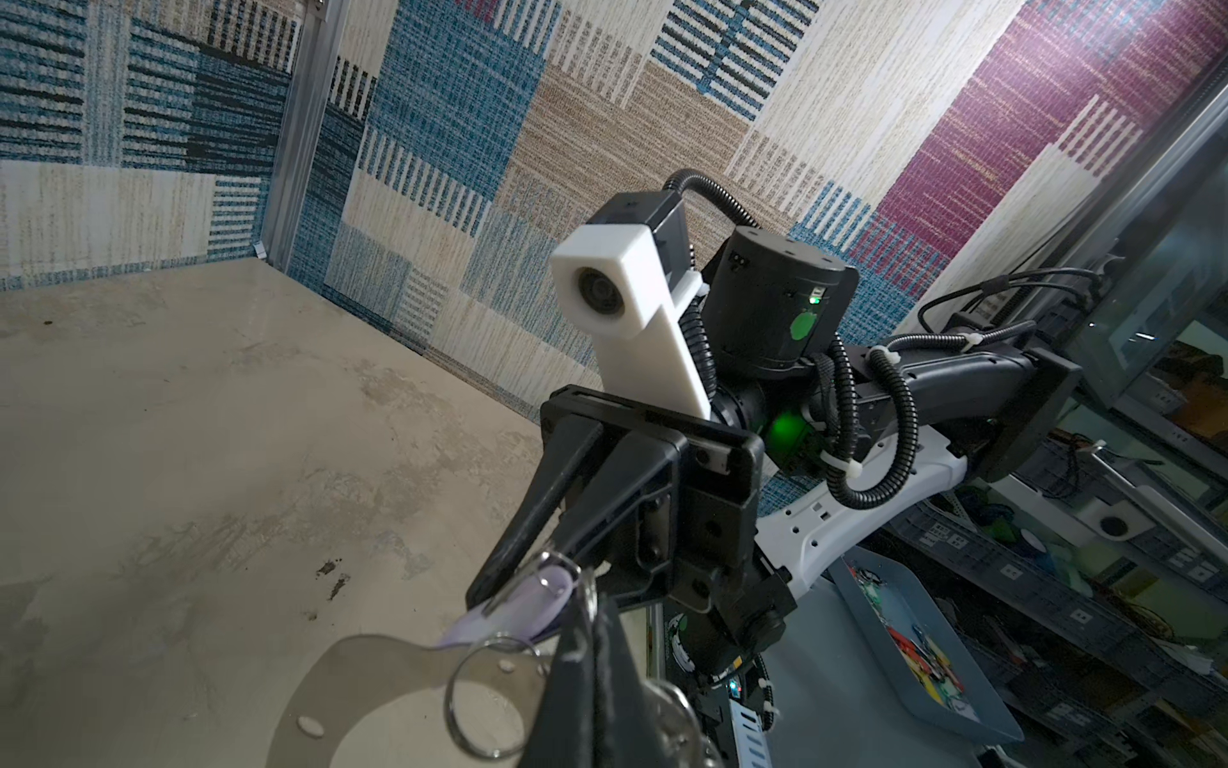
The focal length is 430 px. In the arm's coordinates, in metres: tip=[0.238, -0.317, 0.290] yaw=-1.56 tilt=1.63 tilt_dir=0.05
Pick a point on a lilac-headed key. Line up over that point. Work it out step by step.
Lilac-headed key: at (524, 610)
Going straight down, the gripper lands: below the picture
Gap right in the picture ≈ -0.007 m
Gap up in the picture ≈ 0.023 m
Picture right, in the arm's axes = (cos(yaw), sin(yaw)) = (cos(-1.56), sin(-1.56)) = (0.011, -1.000)
Picture up, in the arm's axes = (-sin(yaw), cos(yaw)) = (1.000, 0.011)
Move = gap right × picture right + gap up × picture up = -0.007 × (0.011, -1.000) + 0.023 × (1.000, 0.011) = (0.023, 0.007) m
Target = tip + move = (0.238, -0.317) + (0.023, 0.007) = (0.261, -0.310) m
Length of the move = √(0.023² + 0.007²) = 0.024 m
Already lined up (within 0.02 m)? 0.024 ≥ 0.02, so no
